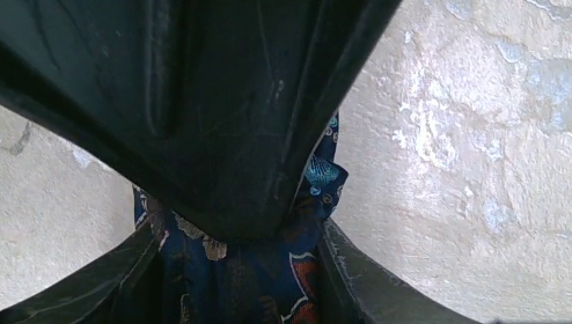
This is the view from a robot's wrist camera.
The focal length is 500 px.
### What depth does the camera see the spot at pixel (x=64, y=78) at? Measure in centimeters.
7.0 centimeters

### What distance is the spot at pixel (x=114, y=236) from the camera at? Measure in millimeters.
154 millimeters

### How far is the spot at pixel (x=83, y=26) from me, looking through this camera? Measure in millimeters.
65 millimeters

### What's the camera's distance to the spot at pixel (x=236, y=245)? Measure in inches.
4.4 inches

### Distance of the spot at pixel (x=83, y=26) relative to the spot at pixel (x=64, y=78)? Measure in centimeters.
0.9 centimeters

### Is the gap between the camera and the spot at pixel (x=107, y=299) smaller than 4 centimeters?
No

